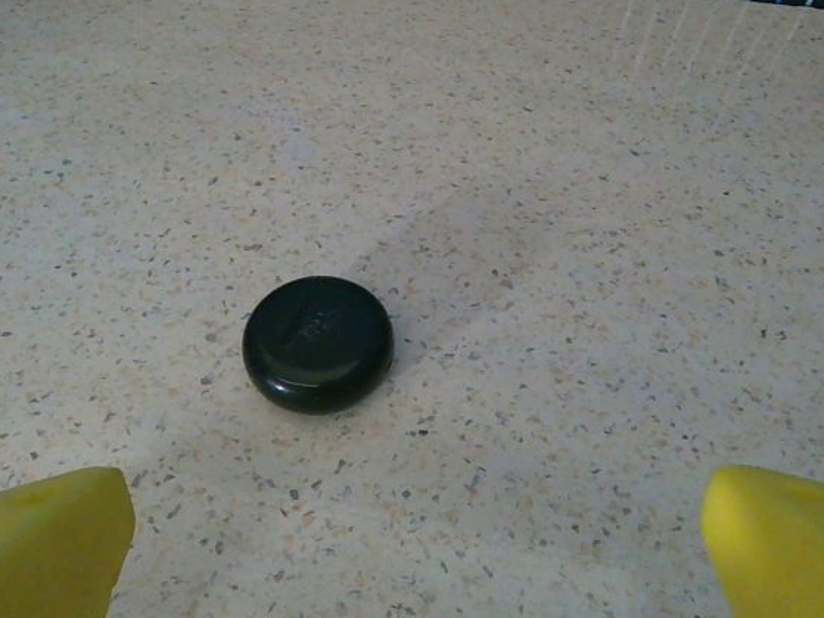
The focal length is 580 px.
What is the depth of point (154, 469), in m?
0.174
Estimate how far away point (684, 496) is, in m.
0.171
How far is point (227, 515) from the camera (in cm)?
16.6
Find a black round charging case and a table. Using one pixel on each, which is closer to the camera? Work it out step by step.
Black round charging case: at (319, 344), depth: about 18.1 cm
Table: at (596, 143), depth: about 27.9 cm
Compare the depths: 18.1 < 27.9
Answer: black round charging case
